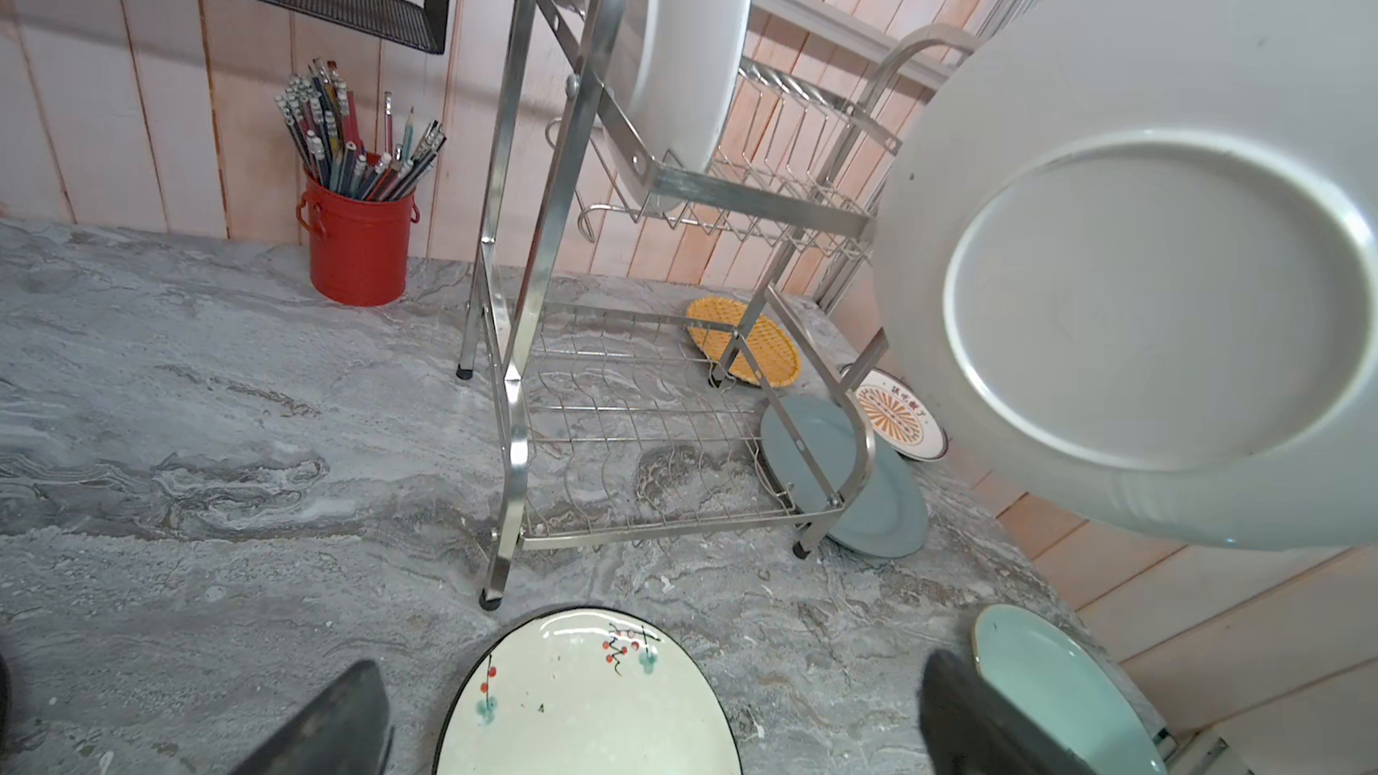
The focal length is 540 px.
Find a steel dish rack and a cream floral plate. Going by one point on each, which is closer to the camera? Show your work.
Steel dish rack: pixel (628, 420), depth ≈ 59.4 cm
Cream floral plate: pixel (584, 744), depth ≈ 35.5 cm
Depths: 35.5 < 59.4
Closer: cream floral plate
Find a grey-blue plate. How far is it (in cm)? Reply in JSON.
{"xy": [884, 524], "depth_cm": 61.6}
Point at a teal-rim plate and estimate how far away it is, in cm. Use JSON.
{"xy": [1038, 668], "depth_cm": 55.7}
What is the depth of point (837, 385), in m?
0.509
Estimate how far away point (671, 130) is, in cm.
24.4
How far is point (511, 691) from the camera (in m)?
0.358
